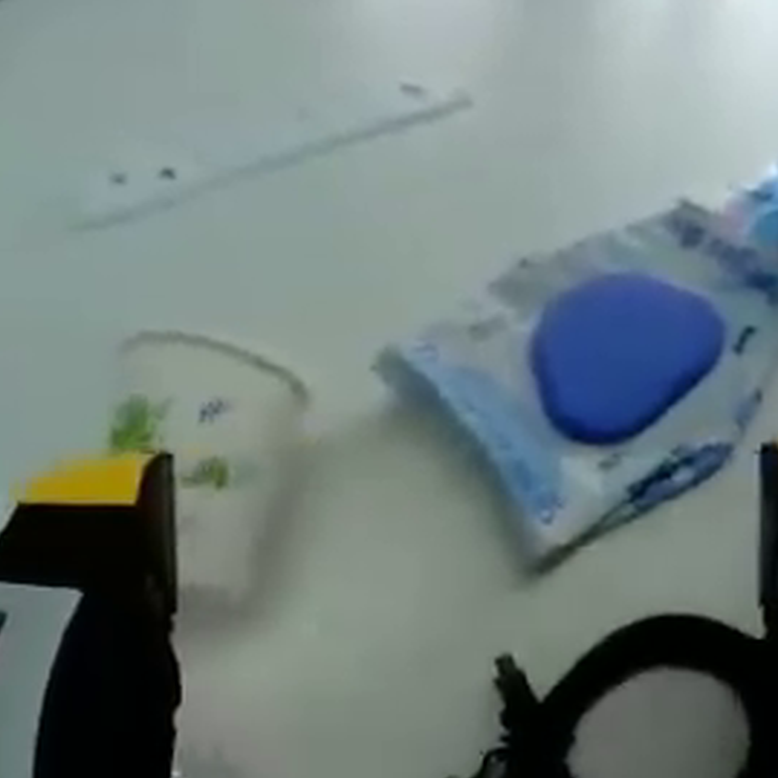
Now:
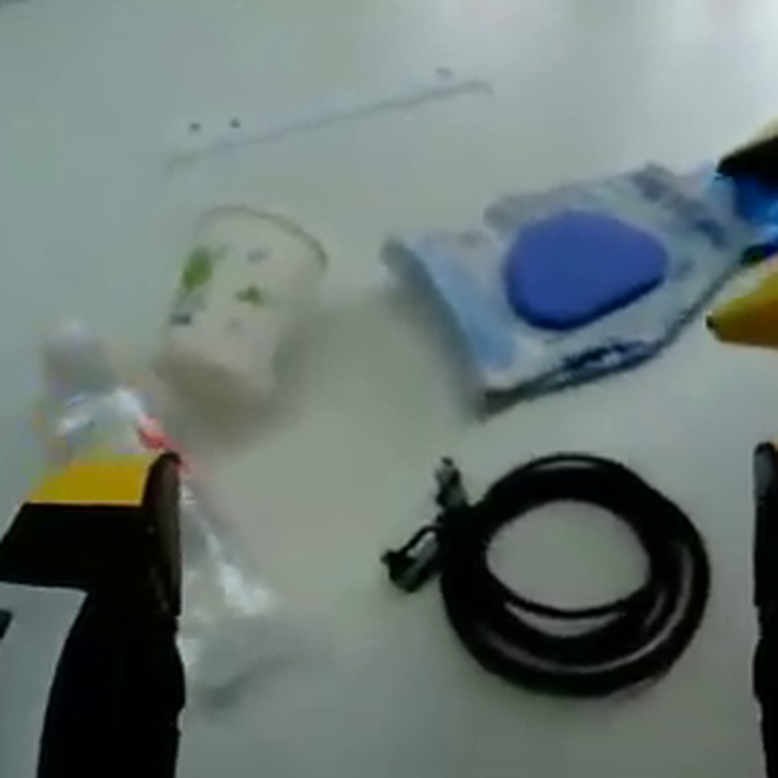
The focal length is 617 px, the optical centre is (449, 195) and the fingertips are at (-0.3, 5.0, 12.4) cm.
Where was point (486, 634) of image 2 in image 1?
out of view
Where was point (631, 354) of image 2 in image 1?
[702, 465]
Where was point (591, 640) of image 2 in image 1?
out of view
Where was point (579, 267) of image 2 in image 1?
[623, 353]
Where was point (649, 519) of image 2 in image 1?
[742, 672]
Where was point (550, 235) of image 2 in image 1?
[582, 311]
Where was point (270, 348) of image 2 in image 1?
[246, 539]
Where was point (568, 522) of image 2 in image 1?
[652, 696]
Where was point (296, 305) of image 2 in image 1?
[274, 461]
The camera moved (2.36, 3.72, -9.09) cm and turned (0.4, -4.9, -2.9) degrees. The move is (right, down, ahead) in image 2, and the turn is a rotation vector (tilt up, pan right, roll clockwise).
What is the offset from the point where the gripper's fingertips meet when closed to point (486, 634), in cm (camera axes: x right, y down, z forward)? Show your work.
Match in image 1: out of view, so can't triangulate
Estimated depth ≈ 18.8 cm
Right of the camera ≈ 1.4 cm
Down from the camera ≈ 16.4 cm
Offset = (right, down, depth) - fingertips = (1.4, 16.4, 18.8) - (-0.3, 5.0, 12.4) = (1.7, 11.4, 6.4) cm
Between the fingers? no
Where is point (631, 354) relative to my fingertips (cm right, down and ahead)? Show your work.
Match in image 1: (702, 465)
Lens distortion: too large to triangulate
Estimated depth ≈ 30.7 cm
Right of the camera ≈ 9.6 cm
Down from the camera ≈ 8.3 cm
Offset = (right, down, depth) - fingertips = (9.6, 8.3, 30.7) - (-0.3, 5.0, 12.4) = (9.9, 3.3, 18.3) cm
Between the fingers? no
